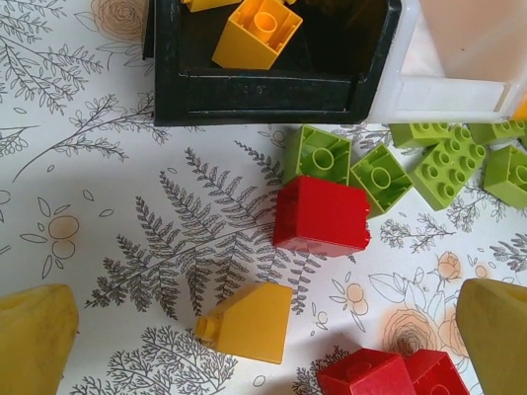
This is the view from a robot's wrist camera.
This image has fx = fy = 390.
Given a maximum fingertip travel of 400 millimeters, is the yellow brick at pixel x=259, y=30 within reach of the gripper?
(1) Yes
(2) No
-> 1
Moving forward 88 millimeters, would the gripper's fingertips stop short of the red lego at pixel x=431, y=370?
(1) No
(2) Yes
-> 1
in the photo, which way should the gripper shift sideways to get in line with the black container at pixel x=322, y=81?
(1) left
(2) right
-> 2
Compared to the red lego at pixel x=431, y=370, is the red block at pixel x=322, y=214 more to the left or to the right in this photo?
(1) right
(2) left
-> 2
